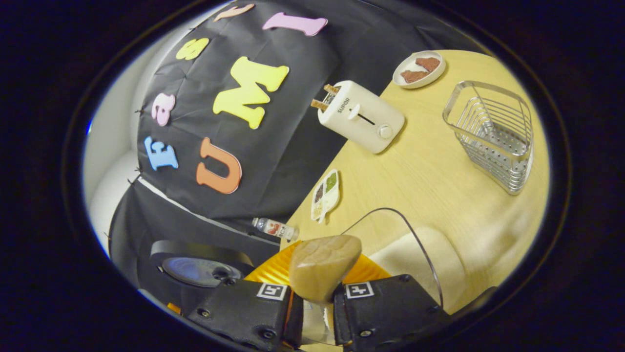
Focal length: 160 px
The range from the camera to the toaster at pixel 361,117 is 0.278m.
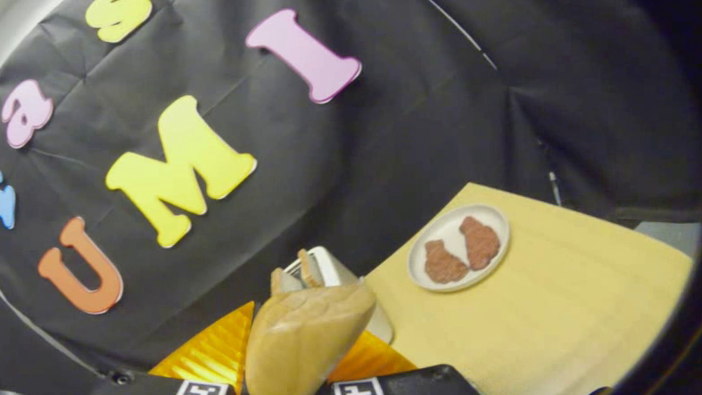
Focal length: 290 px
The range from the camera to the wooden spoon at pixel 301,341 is 0.065m.
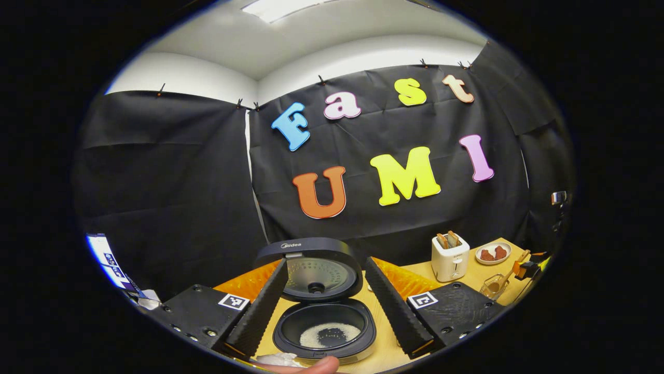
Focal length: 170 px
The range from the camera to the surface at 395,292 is 0.080m.
